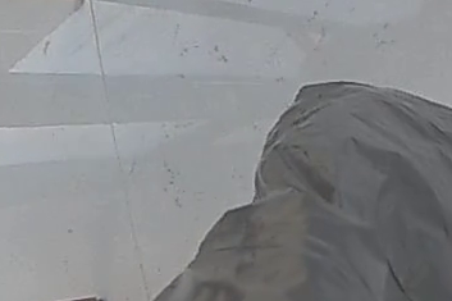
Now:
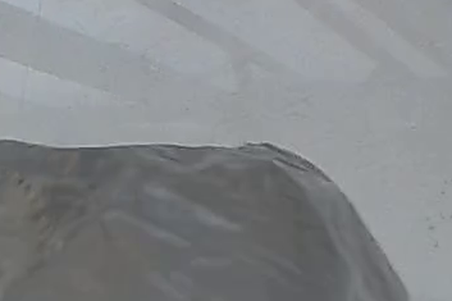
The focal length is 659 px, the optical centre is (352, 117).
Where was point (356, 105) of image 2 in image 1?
[438, 11]
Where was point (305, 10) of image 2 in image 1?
out of view
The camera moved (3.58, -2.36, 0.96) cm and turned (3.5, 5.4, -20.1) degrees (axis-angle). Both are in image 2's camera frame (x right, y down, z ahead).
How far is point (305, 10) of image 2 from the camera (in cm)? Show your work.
Same point in image 1: out of view, so can't triangulate
Depth ~ 55.6 cm
